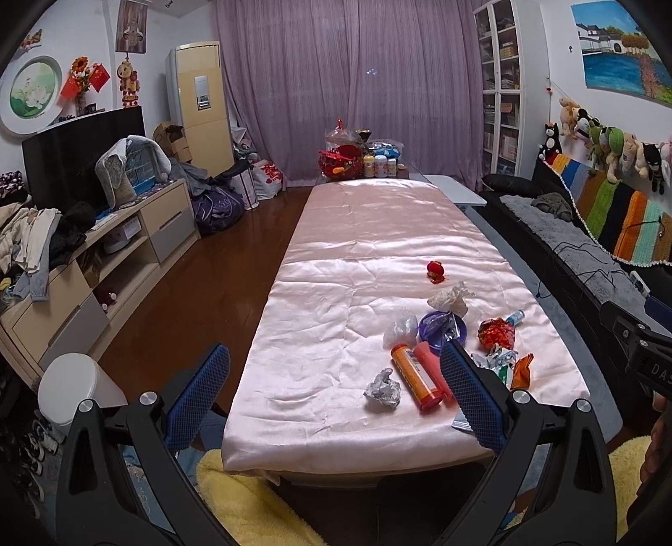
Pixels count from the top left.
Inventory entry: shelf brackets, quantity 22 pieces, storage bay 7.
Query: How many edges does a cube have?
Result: Twelve edges
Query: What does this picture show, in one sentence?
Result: It shows a cluttered living room with a long cloth-covered table holding wrappers and other small items, with a gripper's jaws in the foreground.
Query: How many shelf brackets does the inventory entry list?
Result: The entry lists 22 pieces.
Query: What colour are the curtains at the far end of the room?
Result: The curtains are light purple.
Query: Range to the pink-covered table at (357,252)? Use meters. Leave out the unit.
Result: 0.587
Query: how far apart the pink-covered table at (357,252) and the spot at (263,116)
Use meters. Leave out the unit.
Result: 2.244
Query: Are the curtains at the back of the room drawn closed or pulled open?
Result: Drawn closed
